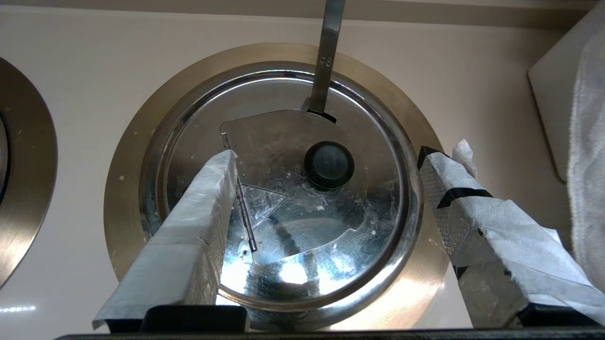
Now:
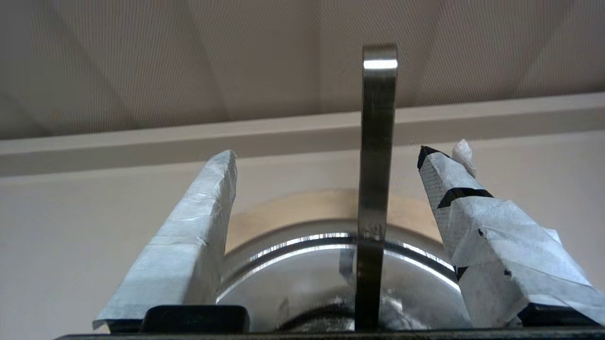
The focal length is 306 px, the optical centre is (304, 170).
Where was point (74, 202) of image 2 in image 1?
[100, 38]
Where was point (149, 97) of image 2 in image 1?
out of view
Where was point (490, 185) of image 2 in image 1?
[401, 56]
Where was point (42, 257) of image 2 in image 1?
[85, 73]
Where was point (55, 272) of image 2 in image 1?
[98, 83]
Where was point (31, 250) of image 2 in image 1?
[76, 67]
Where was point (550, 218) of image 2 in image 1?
[430, 78]
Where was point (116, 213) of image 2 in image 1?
[136, 49]
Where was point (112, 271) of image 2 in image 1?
[141, 86]
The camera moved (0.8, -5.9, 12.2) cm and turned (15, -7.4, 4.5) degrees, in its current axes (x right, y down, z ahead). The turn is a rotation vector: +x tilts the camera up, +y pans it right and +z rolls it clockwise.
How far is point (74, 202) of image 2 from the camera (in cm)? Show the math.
In image 1: (100, 38)
Lens distortion: small
Without the rotation = (100, 38) rotated by (-15, 7.4, -4.5) degrees = (158, 143)
Shift in x = 158 − 74 = 84 px
Pixels from centre = 158 − 304 = -146 px
Depth = (focal length × move right − pixels from centre × move ahead) ÷ shift = (306 × 0.8 − (-146) × 12.2) ÷ 84 = (244.8 − (-1781.2)) ÷ 84 = 2026 ÷ 84 = 24.1 cm
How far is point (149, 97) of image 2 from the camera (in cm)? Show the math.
In image 1: out of view, so can't triangulate
Depth by eye ≈ 24.9 cm
